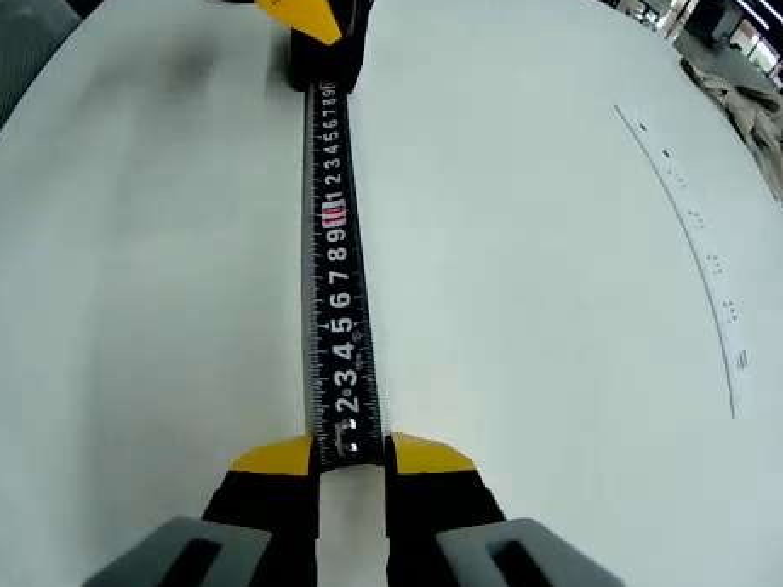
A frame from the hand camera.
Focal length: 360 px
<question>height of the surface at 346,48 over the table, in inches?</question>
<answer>It's 1.4 inches up.</answer>
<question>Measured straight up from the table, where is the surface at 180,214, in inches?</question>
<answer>It's 0.0 inches up.</answer>
